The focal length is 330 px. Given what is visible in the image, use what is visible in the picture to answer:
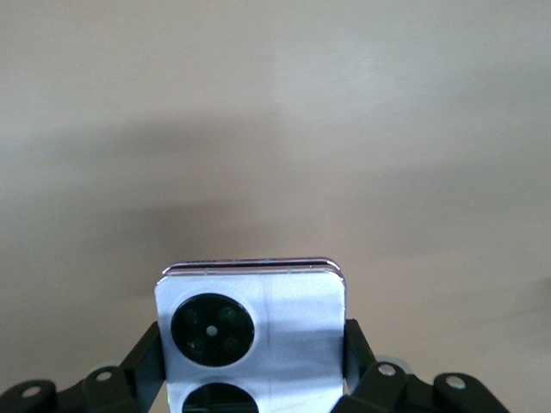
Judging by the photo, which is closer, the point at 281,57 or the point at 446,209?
the point at 281,57

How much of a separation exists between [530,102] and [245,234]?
300mm

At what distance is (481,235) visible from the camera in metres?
0.349

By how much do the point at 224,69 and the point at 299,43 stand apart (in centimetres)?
6.9

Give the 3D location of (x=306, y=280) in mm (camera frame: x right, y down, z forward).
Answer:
(11, 27, 124)

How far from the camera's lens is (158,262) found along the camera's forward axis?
0.336 metres

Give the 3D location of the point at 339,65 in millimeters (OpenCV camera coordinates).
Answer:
(55, -126, 295)

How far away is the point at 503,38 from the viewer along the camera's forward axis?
0.970 feet

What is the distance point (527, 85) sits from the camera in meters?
0.308

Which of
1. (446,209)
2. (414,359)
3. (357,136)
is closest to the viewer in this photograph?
(357,136)

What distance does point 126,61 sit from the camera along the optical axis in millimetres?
284

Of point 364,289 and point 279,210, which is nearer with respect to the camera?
point 279,210

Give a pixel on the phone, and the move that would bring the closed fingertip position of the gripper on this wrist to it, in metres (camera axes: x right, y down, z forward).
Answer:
(283, 318), offset (0.013, -0.018, -0.037)

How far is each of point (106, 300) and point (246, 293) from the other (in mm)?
283

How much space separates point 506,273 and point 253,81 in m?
0.337

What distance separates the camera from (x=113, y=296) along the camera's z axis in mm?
343

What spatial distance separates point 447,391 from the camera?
96 millimetres

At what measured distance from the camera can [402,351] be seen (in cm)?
38.4
